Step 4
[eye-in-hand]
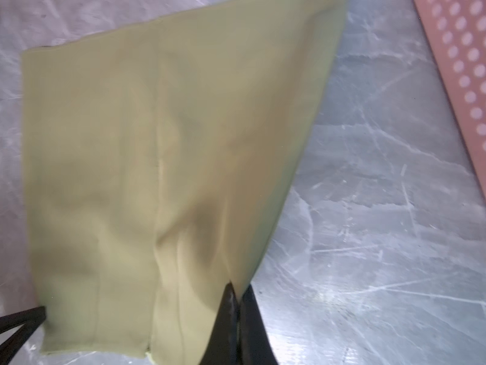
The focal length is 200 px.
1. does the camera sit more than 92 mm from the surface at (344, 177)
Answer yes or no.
yes
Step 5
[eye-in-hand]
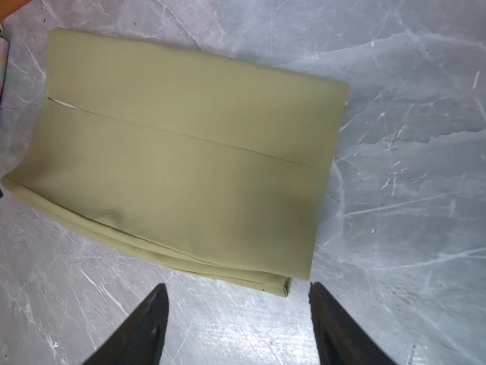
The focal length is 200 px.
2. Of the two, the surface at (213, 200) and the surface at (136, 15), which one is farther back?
The surface at (136, 15), I'd say.
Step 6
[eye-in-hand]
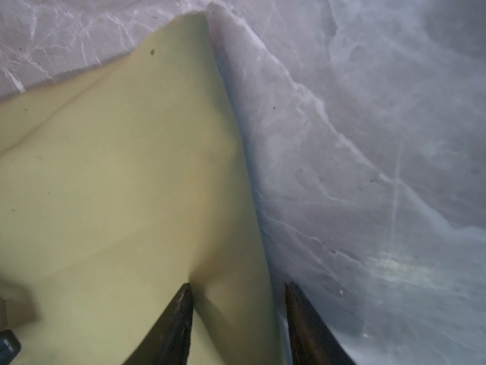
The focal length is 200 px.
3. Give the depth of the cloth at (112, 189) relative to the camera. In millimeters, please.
Maybe 106 mm.
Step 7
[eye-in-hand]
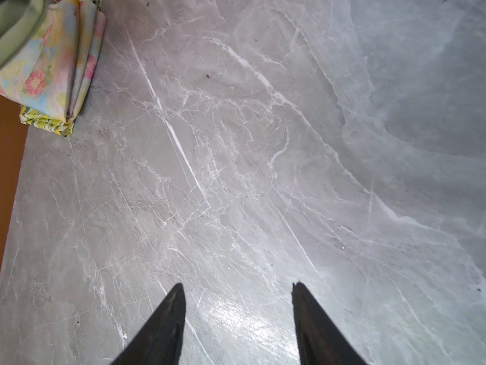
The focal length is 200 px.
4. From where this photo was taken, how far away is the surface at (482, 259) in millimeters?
It's 148 mm away.
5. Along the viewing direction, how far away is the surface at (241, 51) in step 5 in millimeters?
203 mm from the camera.
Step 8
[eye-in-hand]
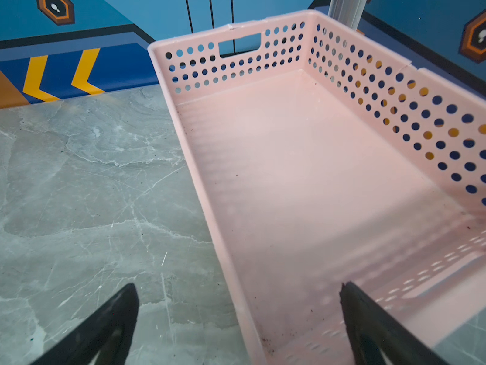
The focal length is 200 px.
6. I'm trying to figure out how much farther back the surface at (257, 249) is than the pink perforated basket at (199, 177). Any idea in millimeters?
It's 49 mm deeper.
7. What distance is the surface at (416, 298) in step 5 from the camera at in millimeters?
Depth: 143 mm.
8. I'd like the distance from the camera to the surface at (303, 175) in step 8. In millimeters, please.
I'd estimate 237 mm.
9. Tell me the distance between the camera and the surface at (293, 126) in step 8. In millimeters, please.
The camera is 283 mm from the surface at (293, 126) in step 8.
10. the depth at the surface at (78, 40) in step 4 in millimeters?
Close to 304 mm.
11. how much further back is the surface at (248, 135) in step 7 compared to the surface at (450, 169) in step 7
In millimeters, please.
Something like 70 mm.
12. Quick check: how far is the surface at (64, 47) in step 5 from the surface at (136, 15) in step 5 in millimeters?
Just about 109 mm.
